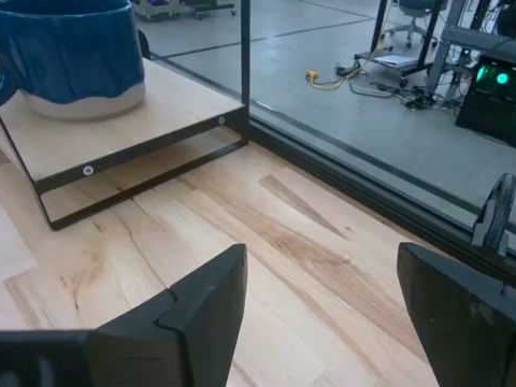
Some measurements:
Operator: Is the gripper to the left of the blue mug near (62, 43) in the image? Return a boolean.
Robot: false
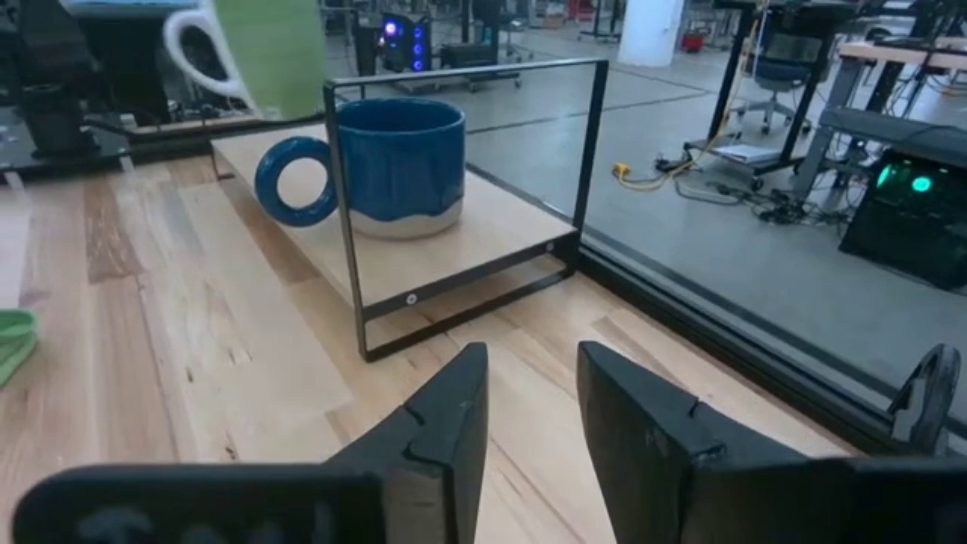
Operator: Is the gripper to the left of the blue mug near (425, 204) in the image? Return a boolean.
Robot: false
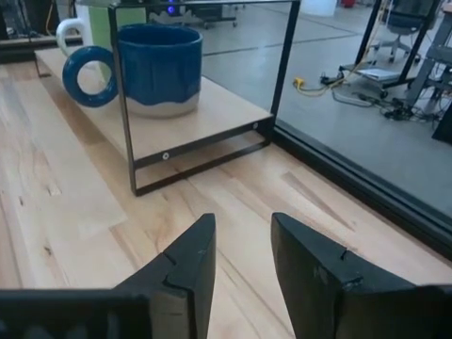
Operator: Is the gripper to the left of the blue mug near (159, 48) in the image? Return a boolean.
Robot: false
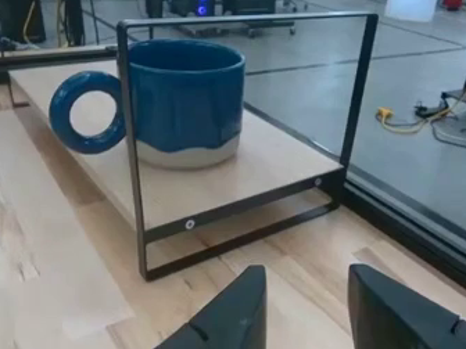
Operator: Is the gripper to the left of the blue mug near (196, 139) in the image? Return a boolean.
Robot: false
